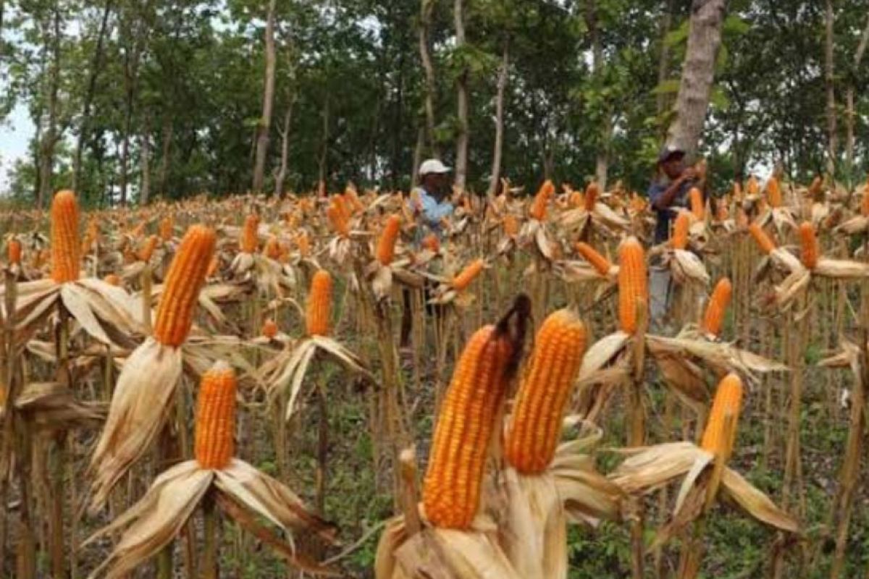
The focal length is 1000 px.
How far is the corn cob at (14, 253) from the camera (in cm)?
326.6
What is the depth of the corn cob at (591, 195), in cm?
631.6
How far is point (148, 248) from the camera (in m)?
3.998
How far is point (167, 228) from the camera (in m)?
5.910
